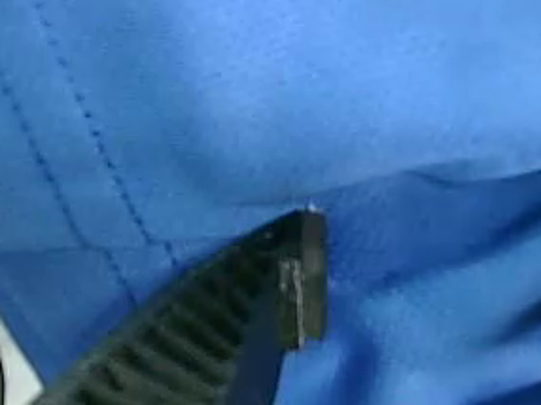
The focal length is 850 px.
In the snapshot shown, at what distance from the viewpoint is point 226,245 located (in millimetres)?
110

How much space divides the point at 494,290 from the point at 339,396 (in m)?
0.027

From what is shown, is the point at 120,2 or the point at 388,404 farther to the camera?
the point at 388,404

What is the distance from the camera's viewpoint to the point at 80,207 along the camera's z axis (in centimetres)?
10.3

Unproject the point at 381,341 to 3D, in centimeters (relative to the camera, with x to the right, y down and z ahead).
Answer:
(1.5, 1.9, 11.9)

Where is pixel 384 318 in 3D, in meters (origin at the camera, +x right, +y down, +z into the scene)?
(0.016, 0.016, 0.118)

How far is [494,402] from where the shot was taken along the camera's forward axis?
0.125 m

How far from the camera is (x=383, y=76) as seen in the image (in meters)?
0.096

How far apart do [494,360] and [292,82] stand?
51 mm

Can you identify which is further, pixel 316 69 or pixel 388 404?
pixel 388 404

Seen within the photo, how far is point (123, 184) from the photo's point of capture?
0.102 metres

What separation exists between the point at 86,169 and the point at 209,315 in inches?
0.87

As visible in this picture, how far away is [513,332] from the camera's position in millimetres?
117

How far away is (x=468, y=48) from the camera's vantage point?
0.097 metres

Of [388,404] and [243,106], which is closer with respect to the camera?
[243,106]

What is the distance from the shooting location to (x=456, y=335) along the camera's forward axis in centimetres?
11.7

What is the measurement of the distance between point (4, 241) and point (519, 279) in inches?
2.56

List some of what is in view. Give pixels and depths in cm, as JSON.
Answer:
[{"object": "blue cloth", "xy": [517, 4], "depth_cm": 9.7}]
